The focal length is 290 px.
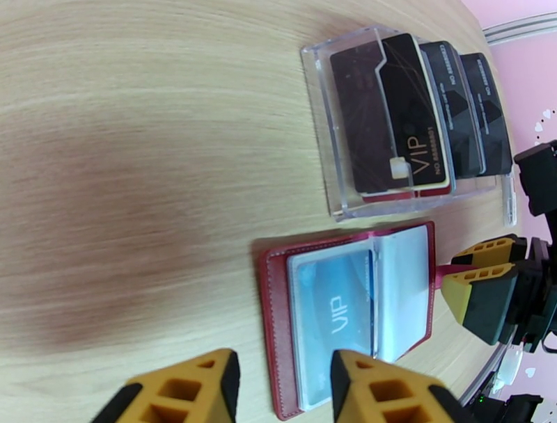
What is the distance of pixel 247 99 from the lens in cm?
13.8

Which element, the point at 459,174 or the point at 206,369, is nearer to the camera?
the point at 206,369

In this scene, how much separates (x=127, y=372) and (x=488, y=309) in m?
0.223

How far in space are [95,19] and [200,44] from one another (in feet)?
0.202

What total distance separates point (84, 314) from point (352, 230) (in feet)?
0.498

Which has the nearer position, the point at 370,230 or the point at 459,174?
the point at 459,174

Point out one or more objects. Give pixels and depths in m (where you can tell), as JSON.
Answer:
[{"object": "clear rack", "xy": [327, 140]}, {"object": "blue VIP credit card", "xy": [333, 307], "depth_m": 0.151}]

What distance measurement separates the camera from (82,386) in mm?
91

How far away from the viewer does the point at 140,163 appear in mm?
112

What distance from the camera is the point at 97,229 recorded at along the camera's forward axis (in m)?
0.102

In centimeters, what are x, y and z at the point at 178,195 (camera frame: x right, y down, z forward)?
(-4.5, -0.9, 12.1)

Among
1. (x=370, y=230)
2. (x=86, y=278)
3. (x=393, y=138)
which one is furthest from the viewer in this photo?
(x=370, y=230)

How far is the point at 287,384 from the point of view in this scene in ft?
0.463

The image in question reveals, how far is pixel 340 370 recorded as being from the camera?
0.078 m

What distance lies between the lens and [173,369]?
0.070 metres

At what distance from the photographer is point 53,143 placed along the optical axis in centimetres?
9.0

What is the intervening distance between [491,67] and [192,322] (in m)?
0.659

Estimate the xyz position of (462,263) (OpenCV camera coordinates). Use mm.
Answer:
(157, 40, 215)
